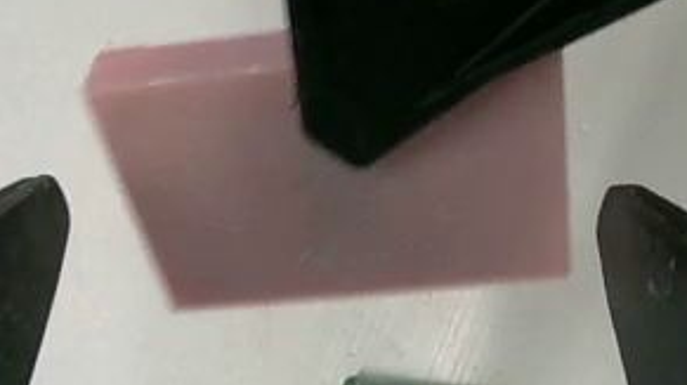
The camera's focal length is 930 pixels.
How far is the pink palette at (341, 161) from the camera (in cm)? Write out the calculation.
Real size ≈ 7.0 cm
Opposite edges: (124, 180), (564, 142)
Apparent size = √((564 - 124)² + (180 - 142)²) = 442 px
Distance from the camera = focal length × real size / apparent size = 930 × 7.0 / 442 = 14.7 cm
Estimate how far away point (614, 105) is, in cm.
40.5
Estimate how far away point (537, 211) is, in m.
0.147
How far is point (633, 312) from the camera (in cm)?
13.5
